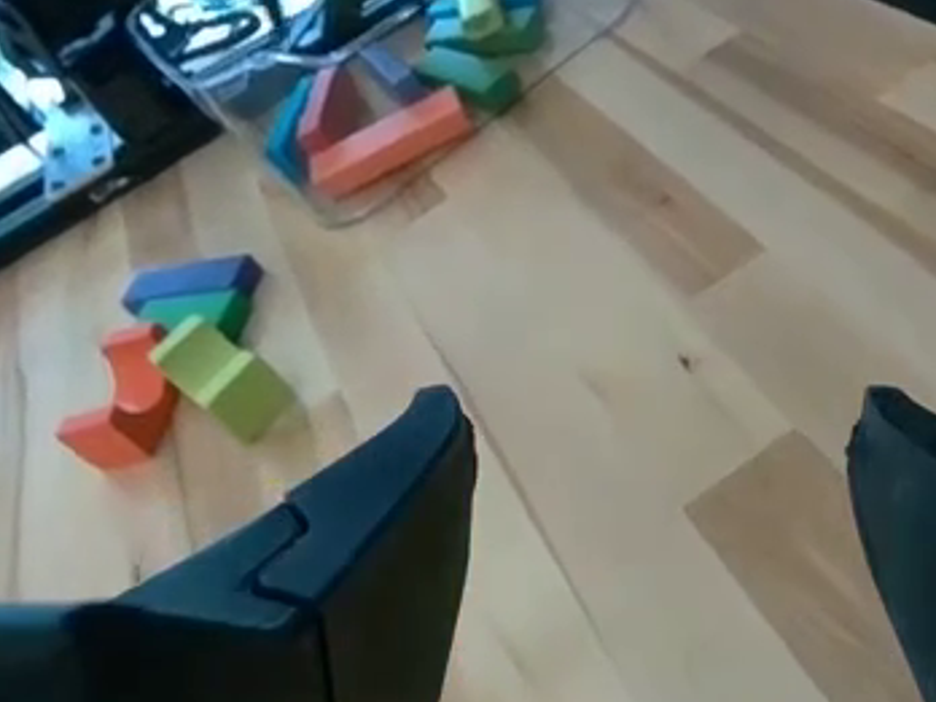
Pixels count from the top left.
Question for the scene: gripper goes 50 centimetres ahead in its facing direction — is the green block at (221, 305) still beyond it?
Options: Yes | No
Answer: No
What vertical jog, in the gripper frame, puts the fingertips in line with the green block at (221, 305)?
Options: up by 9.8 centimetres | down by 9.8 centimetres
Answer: down by 9.8 centimetres
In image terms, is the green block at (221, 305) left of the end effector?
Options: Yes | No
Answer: Yes
